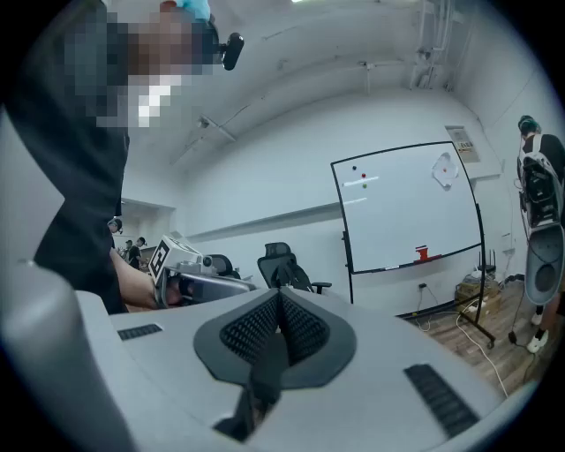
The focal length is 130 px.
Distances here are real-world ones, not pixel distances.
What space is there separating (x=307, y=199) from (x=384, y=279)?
1188 millimetres

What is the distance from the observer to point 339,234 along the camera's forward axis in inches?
54.46

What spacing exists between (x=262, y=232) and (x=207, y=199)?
52.00 inches

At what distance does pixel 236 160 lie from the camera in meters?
2.007

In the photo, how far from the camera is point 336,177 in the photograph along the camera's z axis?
102.7 cm

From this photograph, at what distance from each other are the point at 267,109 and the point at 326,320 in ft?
7.567

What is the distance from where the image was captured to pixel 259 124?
1856 millimetres

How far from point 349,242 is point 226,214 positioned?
5.762ft

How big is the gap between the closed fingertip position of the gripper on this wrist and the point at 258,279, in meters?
1.807

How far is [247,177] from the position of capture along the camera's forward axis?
1.876 m

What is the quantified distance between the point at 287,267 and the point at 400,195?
1126mm

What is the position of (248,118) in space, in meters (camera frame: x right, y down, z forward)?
(-0.522, -1.627, 1.687)

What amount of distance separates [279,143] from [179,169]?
2.333 m

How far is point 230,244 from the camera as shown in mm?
1985

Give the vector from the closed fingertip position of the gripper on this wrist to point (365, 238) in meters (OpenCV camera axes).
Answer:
(0.630, 0.046, 0.803)

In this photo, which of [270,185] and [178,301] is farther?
[270,185]

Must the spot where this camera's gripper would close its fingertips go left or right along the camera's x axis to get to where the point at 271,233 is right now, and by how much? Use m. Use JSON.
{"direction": "left", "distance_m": 0.140}

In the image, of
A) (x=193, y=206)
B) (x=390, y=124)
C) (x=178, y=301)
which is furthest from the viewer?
(x=193, y=206)

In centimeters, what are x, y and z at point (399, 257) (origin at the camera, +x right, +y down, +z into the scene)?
(86.0, 23.4, 79.1)

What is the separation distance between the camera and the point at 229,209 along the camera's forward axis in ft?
6.493

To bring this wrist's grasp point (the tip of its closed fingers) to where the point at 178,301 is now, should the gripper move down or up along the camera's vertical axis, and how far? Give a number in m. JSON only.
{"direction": "down", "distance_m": 0.052}

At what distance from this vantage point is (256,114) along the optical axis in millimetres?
1632

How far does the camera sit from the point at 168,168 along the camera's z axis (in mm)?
2131

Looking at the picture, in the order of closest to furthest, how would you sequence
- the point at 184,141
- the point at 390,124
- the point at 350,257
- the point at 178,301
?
the point at 178,301 → the point at 350,257 → the point at 390,124 → the point at 184,141

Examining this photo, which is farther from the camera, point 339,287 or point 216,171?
point 216,171

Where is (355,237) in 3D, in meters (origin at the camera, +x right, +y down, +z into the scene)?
(0.550, 0.087, 0.943)

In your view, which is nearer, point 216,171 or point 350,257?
point 350,257
